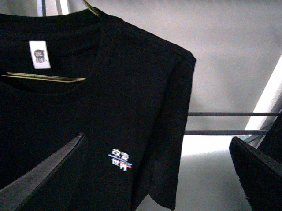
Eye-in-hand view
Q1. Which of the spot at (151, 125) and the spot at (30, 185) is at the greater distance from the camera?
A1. The more distant is the spot at (151, 125).

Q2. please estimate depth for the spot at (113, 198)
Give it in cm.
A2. The depth is 33.9 cm.

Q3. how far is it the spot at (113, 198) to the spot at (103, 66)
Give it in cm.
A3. That's roughly 25.3 cm.

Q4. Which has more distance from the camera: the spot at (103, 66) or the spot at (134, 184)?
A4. The spot at (134, 184) is more distant.

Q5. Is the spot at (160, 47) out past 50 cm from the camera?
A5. No.

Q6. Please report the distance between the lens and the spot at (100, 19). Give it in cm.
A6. Looks like 23.0 cm.

